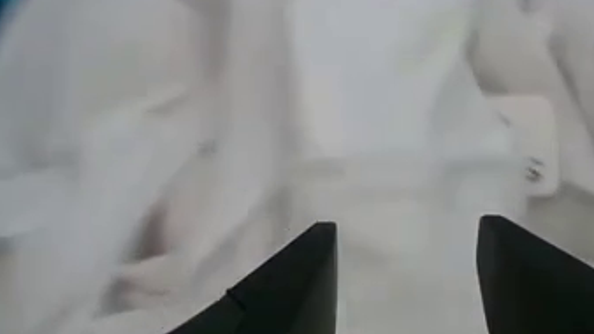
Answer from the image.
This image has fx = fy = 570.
<question>Which is closer to the camera if you compare the point at <20, 159> and the point at <118, 312>?</question>
<answer>the point at <118, 312></answer>
<question>what is distance of the point at <164, 220> to the camera
[millimetres] No need to be exact.</question>
<answer>approximately 224 millimeters</answer>
<question>Please tell me whether the point at <152, 108> or the point at <464, 196> is farther from the camera.</question>
<answer>the point at <152, 108></answer>
<question>how far is it the point at <118, 312> to the point at <20, 159>
[millimetres] No need to be exact.</question>
<answer>approximately 90 millimeters</answer>
<question>What margin of depth does the point at <473, 29> have over the point at <292, 203>? [millimetres] No need to be exact.</question>
<answer>approximately 28 millimeters</answer>
<question>how far away is the point at <464, 196> from the point at <292, 203>
[millimetres] No need to be exact.</question>
<answer>approximately 49 millimeters</answer>
<question>how far is it the point at <473, 29> to the point at <152, 108>
[millimetres] No need to be exact.</question>
<answer>approximately 143 millimeters</answer>
